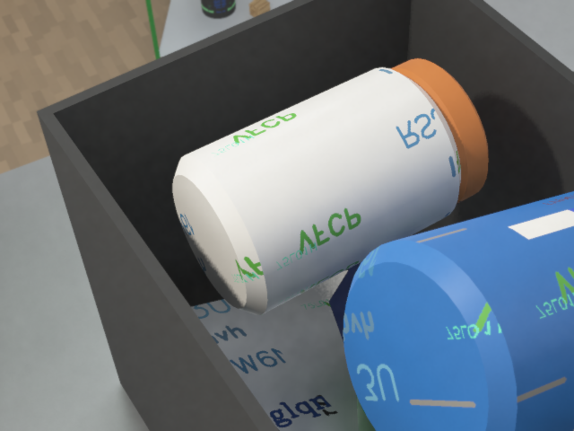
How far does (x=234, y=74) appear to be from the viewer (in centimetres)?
47.5

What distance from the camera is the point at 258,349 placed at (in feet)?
1.670

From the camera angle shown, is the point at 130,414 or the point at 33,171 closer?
the point at 130,414

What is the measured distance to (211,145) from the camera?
1.358 ft

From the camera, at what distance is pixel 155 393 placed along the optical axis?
0.493m

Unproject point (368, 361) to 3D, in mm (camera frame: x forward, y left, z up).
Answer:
(357, -28, -51)

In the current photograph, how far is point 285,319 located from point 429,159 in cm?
15.5

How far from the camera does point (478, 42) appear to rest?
47.6 centimetres

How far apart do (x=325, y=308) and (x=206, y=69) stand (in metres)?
0.156

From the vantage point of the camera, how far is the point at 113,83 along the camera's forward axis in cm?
44.0

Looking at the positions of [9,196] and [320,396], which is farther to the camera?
[9,196]

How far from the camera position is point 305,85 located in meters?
0.508

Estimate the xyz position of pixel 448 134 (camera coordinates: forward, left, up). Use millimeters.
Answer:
(420, -67, 33)

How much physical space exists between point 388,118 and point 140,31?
1711mm

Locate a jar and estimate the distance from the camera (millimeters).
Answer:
[329,182], 399 millimeters

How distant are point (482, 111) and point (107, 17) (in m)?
1.695

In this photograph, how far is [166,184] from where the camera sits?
0.498 m

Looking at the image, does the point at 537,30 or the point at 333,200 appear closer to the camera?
the point at 333,200
